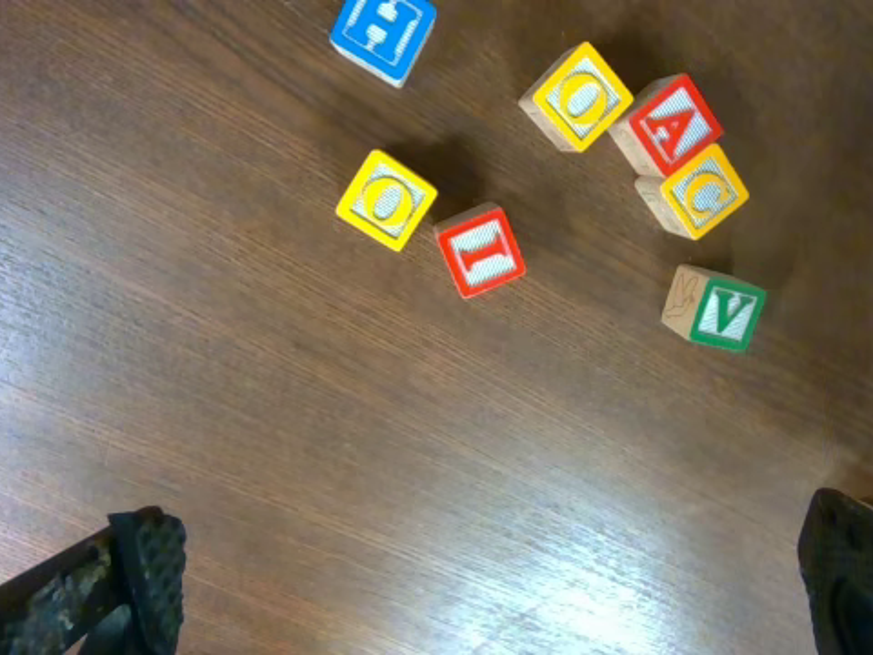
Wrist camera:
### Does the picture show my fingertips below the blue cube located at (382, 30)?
yes

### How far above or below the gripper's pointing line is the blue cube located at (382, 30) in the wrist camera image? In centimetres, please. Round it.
up 8cm

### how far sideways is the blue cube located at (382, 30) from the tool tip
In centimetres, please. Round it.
left 3cm

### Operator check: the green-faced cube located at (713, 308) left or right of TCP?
right

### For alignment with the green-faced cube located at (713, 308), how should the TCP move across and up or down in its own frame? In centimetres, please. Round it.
right 11cm, down 4cm

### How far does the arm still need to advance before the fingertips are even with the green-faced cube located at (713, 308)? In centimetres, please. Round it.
17cm

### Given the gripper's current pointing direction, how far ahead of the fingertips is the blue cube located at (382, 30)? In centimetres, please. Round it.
17cm

